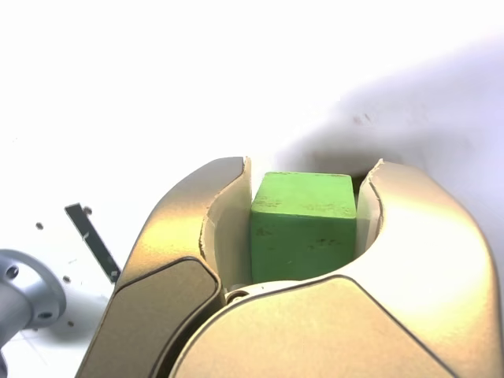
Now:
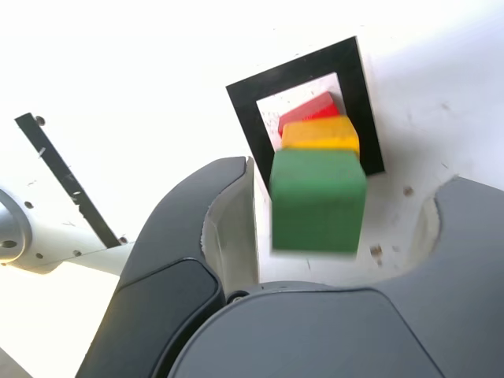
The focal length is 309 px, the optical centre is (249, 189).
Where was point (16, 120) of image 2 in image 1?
[66, 208]
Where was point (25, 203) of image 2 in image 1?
[63, 278]
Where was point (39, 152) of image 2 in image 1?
[84, 236]
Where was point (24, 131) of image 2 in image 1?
[72, 219]
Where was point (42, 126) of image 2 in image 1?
[89, 215]
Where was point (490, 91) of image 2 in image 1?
out of view
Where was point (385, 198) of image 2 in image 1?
hidden
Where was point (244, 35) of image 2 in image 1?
[284, 157]
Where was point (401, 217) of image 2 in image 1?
hidden
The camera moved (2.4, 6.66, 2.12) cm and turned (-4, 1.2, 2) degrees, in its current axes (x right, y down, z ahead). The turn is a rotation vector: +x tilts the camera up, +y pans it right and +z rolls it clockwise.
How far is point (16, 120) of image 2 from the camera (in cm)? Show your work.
Match in image 1: (66, 208)
Lens distortion: small
With the camera's turn undone = (66, 208) rotated by (4, -1.2, -2) degrees = (58, 193)
Parallax in y = 193 − 120 = 73 px
Pixels from centre = 193 − 189 = 4 px
Depth = (focal length × move down − pixels from centre × move ahead) ÷ parallax = (309 × 6.66 − 4 × 2.12) ÷ 73 = (2057.94 − 8.48) ÷ 73 = 2049.46 ÷ 73 = 28.1 cm
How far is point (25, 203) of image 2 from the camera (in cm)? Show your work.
Match in image 1: (63, 278)
Lens distortion: small
With the camera's turn undone = (63, 278) rotated by (4, -1.2, -2) degrees = (60, 262)
Parallax in y = 262 − 203 = 59 px
Pixels from centre = 262 − 189 = 73 px
Depth = (focal length × move down − pixels from centre × move ahead) ÷ parallax = (309 × 6.66 − 73 × 2.12) ÷ 59 = (2057.94 − 154.76) ÷ 59 = 1903.18 ÷ 59 = 32.3 cm
